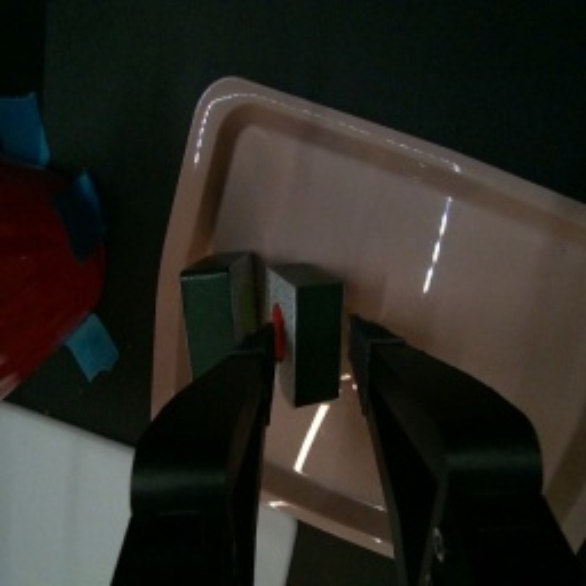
Question: Quick one: depth of the pink tray at (470,218)?
Answer: 158mm

Question: Of the two, pixel (33,159) and pixel (548,37), which is closest to the camera?
Answer: Pixel (548,37)

Question: Find the depth of pixel (532,287).
Answer: 160mm

Question: In this picture, how far from the camera is pixel (381,431)?
Answer: 115mm

Question: What's the distance to pixel (545,195) from the camera position?
Answer: 148mm

